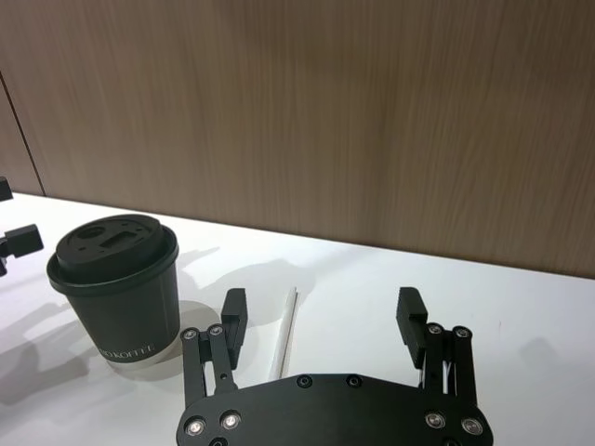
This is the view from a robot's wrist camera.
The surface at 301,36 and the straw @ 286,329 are 11.2 in apart.
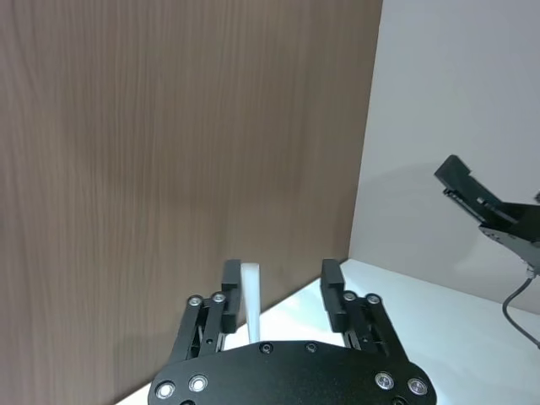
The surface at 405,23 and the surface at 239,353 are 30.1 in apart.
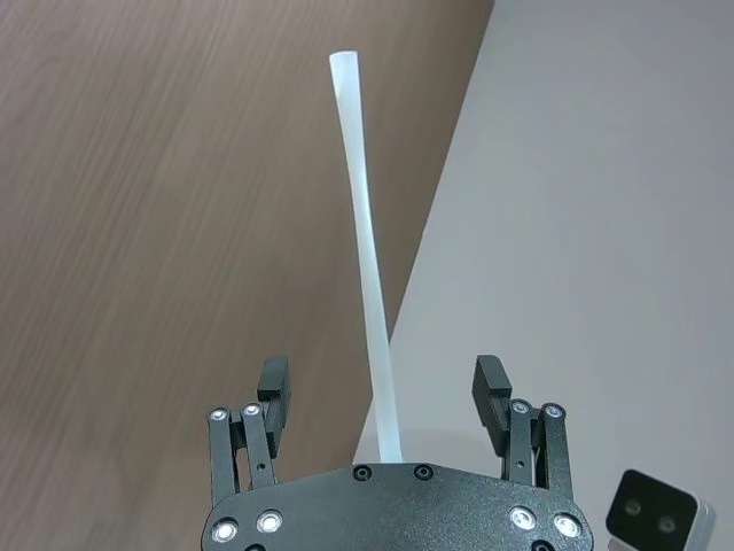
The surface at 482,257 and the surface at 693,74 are 15.4 in apart.
